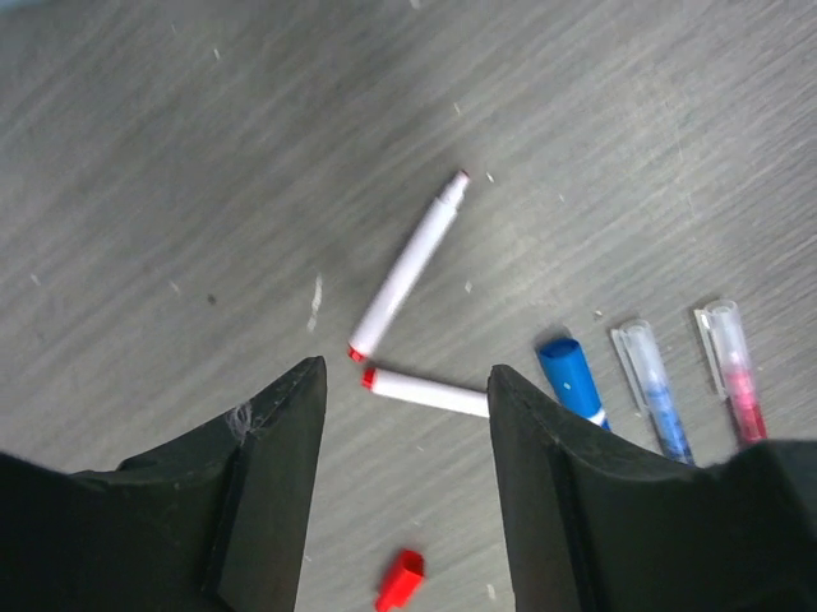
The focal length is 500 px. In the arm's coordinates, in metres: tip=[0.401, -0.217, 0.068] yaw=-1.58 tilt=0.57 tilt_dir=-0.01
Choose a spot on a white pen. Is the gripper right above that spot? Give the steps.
White pen: at (443, 209)
Going straight down, the gripper lands at: (403, 309)
Gap right in the picture ≈ 0.014 m
Gap up in the picture ≈ 0.040 m
Picture right, in the arm's axes = (cos(yaw), sin(yaw)) = (cos(-1.58), sin(-1.58)) = (-0.009, -1.000)
Picture up, in the arm's axes = (-sin(yaw), cos(yaw)) = (1.000, -0.009)
Move = gap right · picture right + gap up · picture up = 0.014 · (-0.009, -1.000) + 0.040 · (1.000, -0.009) = (0.040, -0.014) m
New position = tip + move = (0.401, -0.217) + (0.040, -0.014) = (0.441, -0.231) m
Distance to move = √(0.040² + (-0.014)²) = 0.042 m
Lined up (within 0.02 m)? 0.042 ≥ 0.02, so no
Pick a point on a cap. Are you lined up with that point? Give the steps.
Cap: at (563, 360)
Going straight down, the gripper lands at: (403, 309)
Gap right in the picture ≈ 0.062 m
Gap up in the picture ≈ -0.016 m
Picture right, in the arm's axes = (cos(yaw), sin(yaw)) = (cos(-1.58), sin(-1.58)) = (-0.009, -1.000)
Picture up, in the arm's axes = (-sin(yaw), cos(yaw)) = (1.000, -0.009)
Move = gap right · picture right + gap up · picture up = 0.062 · (-0.009, -1.000) + (-0.016) · (1.000, -0.009) = (-0.017, -0.062) m
New position = tip + move = (0.401, -0.217) + (-0.017, -0.062) = (0.384, -0.279) m
Distance to move = √((-0.017)² + (-0.062)²) = 0.064 m
Lined up (within 0.02 m)? 0.064 ≥ 0.02, so no
